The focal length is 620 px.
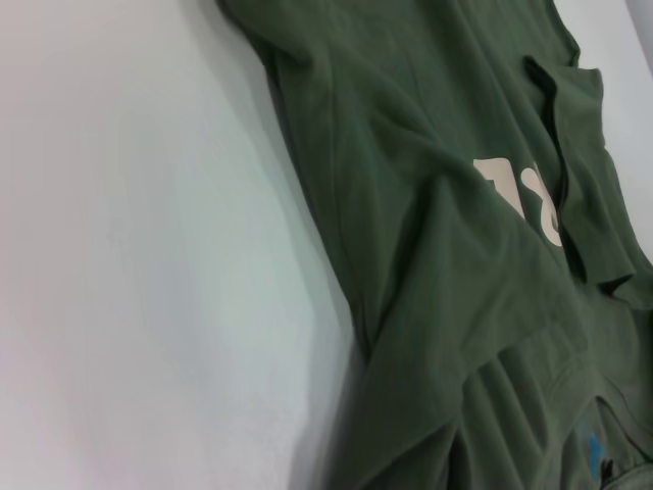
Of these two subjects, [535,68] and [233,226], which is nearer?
[233,226]

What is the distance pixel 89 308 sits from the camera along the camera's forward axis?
15.3 centimetres

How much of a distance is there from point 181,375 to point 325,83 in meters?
0.115

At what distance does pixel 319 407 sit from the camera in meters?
0.201

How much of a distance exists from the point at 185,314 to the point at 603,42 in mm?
626

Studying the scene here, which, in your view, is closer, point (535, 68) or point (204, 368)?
point (204, 368)

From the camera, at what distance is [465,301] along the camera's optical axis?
249 mm

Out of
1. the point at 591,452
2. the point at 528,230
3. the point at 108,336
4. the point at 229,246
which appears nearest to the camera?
the point at 108,336

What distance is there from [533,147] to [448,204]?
0.539ft

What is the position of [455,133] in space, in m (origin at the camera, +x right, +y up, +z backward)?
(0.071, 0.061, -0.328)

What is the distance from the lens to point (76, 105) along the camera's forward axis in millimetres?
167

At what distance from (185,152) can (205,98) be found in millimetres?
24

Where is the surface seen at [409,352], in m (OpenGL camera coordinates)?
(0.032, -0.036, -0.218)

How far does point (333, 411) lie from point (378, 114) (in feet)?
0.377

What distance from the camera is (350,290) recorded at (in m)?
0.225

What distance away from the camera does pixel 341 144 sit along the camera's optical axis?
0.734ft

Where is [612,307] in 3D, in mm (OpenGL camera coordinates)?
(204, -41, -438)

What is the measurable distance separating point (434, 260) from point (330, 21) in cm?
9.9

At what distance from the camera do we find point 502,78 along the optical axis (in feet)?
1.204

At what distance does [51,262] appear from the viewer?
15.0cm

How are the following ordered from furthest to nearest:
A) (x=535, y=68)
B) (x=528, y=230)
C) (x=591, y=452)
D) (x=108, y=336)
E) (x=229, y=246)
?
(x=535, y=68) > (x=591, y=452) > (x=528, y=230) > (x=229, y=246) > (x=108, y=336)

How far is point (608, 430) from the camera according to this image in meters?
0.382

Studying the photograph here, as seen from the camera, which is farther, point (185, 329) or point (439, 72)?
point (439, 72)
